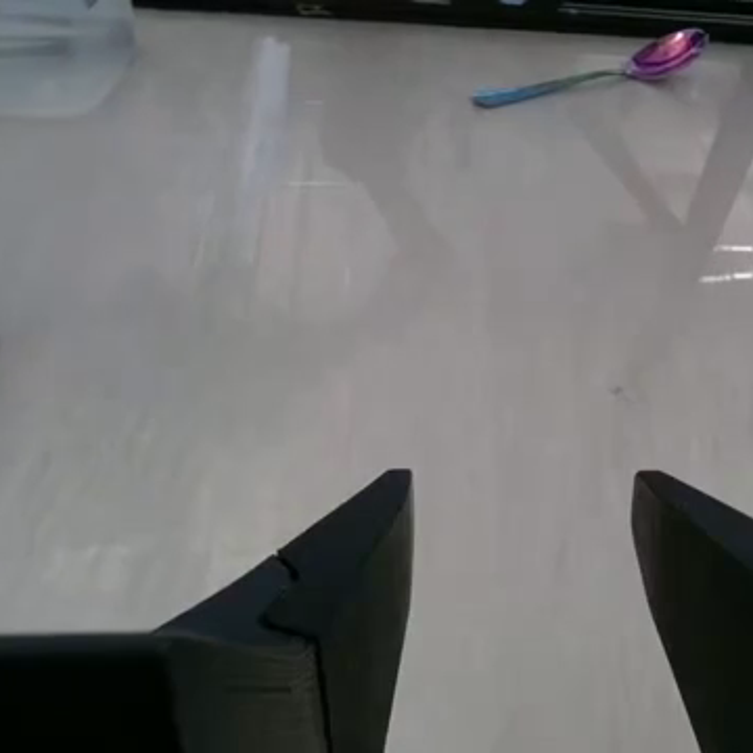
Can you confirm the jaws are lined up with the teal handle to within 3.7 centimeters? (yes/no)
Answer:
No.
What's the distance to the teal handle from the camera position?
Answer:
Around 49.0 centimeters.
